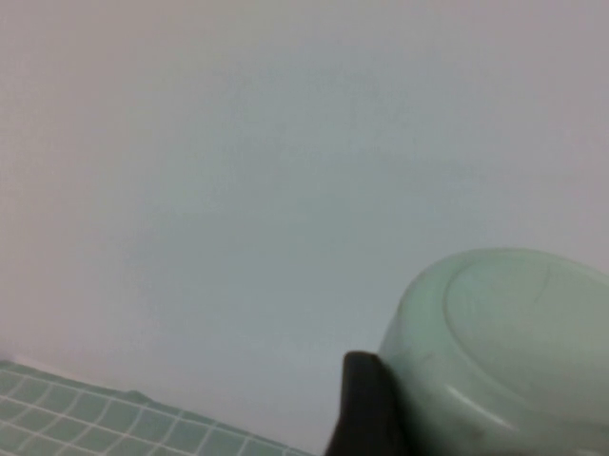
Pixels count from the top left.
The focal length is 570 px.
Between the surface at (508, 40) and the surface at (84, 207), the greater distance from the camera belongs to the surface at (84, 207).
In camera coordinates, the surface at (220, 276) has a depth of 0.573 m.
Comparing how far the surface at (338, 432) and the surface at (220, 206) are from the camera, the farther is the surface at (220, 206).
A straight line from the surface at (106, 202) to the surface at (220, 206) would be 0.154 m long.
